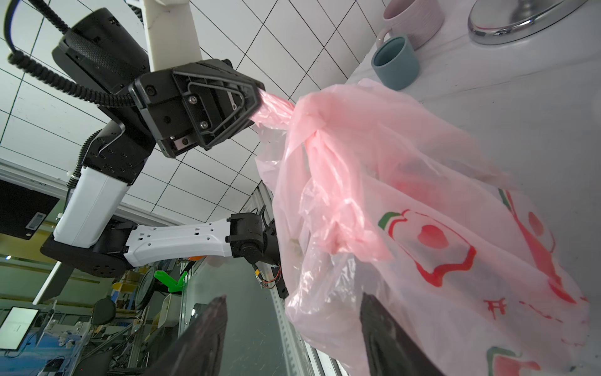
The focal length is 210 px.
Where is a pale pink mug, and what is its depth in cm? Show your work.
Location: (414, 18)
Edge pixels: (384, 24), (441, 24)
Size in the image = 441 − 384 = 57 px
True size ≈ 11.7 cm
Depth = focal length × true size / size in the image = 210 × 11.7 / 57 = 43.1 cm
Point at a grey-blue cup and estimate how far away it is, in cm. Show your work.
Location: (395, 64)
Edge pixels: (384, 43), (408, 84)
Size in the image = √((408 − 384)² + (84 − 43)²) = 48 px
True size ≈ 9.7 cm
Depth = focal length × true size / size in the image = 210 × 9.7 / 48 = 42.4 cm
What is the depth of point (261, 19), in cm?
52.5
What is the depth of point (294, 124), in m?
0.122
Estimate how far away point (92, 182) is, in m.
0.293
